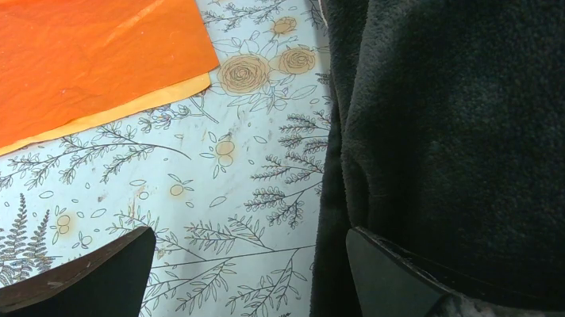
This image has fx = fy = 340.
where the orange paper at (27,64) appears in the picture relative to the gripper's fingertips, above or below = above
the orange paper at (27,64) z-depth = 28.8 centimeters
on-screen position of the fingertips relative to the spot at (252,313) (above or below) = above
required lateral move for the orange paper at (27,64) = left
